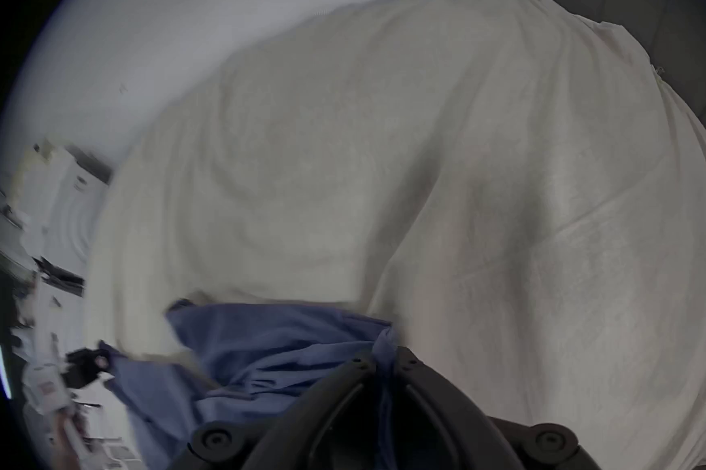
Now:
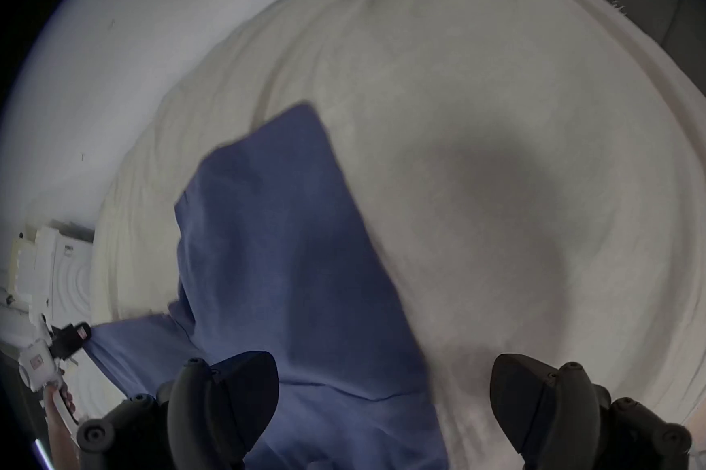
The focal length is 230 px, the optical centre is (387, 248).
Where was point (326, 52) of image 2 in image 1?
[543, 130]
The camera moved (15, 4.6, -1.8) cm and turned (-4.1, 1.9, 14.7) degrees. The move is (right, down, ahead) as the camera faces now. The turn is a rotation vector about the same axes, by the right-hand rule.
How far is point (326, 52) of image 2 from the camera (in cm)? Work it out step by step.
Same point in image 1: (543, 130)
Lens distortion: too large to triangulate
Estimated depth ≈ 15.7 cm
